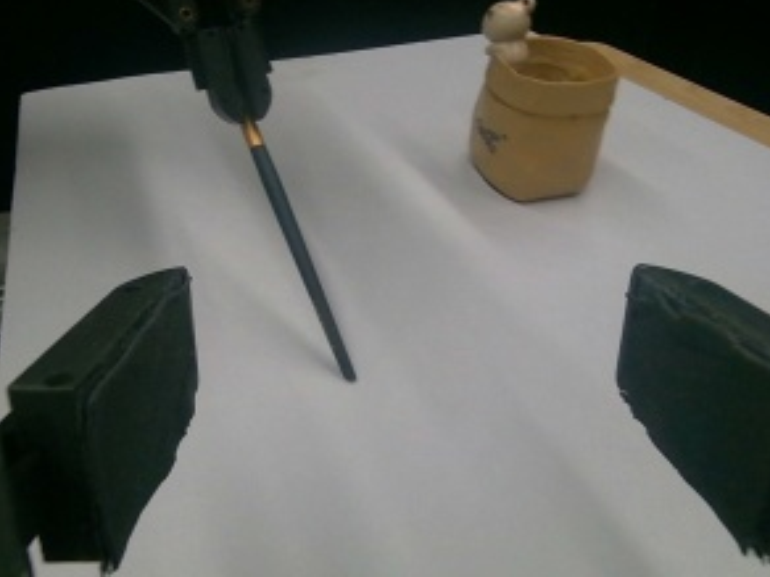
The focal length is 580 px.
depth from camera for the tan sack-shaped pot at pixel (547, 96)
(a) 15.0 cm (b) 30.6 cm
b

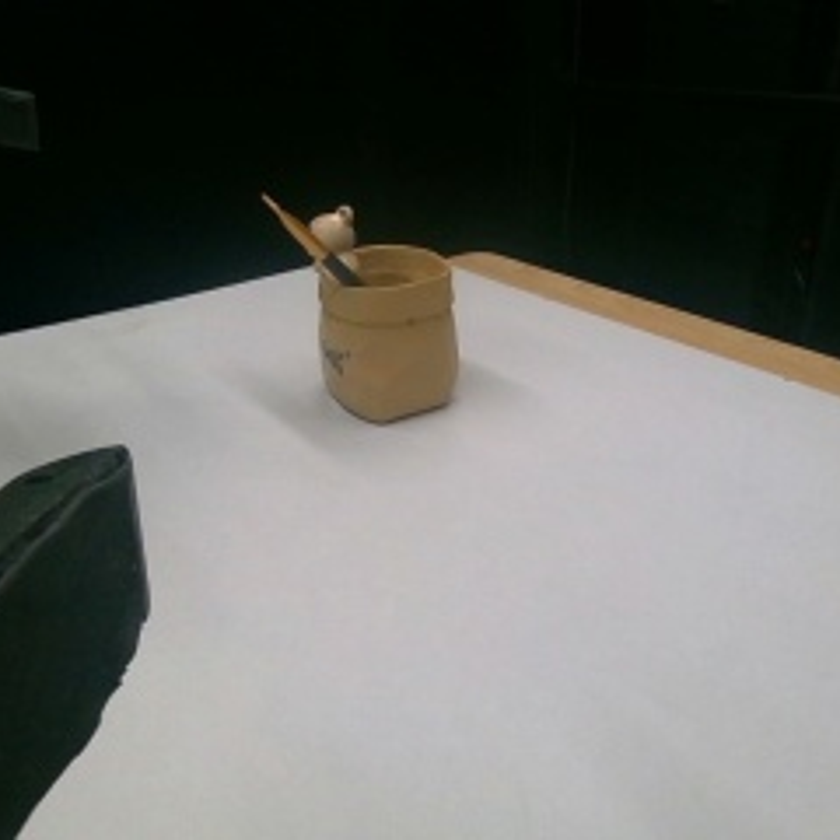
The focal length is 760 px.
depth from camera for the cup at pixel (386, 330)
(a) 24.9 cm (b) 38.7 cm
b

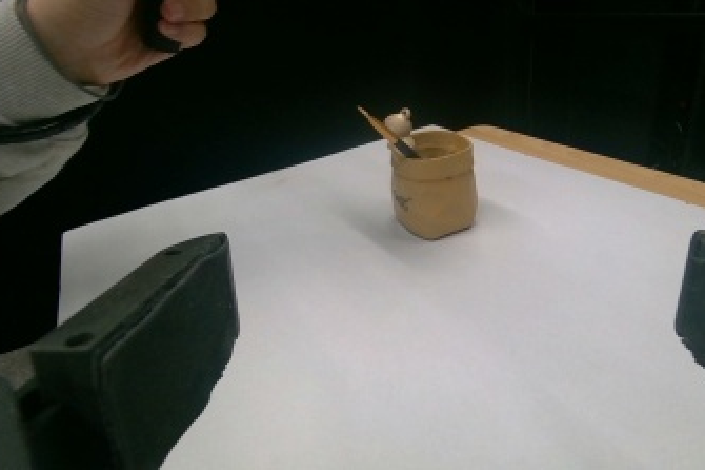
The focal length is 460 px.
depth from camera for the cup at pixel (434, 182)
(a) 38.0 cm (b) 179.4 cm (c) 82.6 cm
a

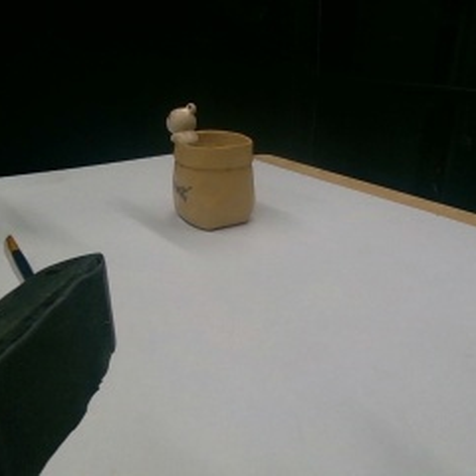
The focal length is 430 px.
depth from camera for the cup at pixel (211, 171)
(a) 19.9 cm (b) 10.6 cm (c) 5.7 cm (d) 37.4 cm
d

